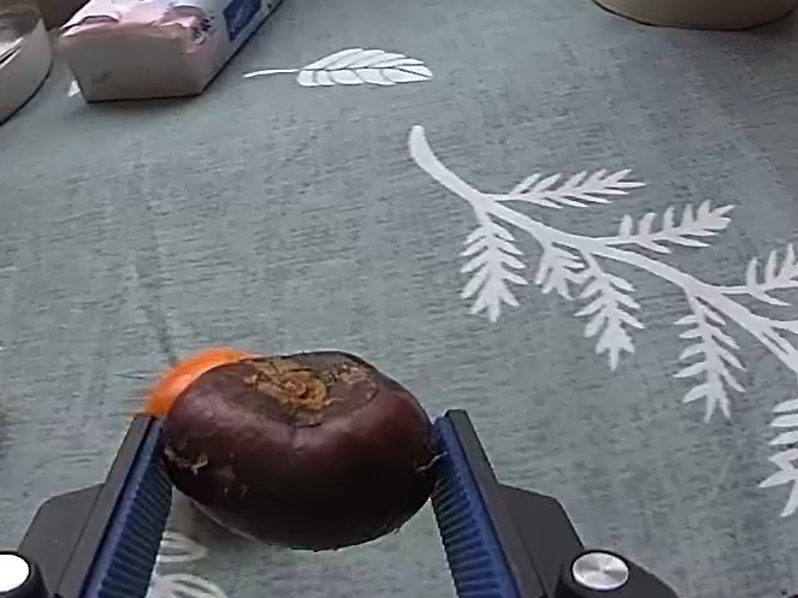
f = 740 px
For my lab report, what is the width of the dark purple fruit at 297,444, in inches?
~1.7 inches
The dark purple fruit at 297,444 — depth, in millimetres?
~105 millimetres
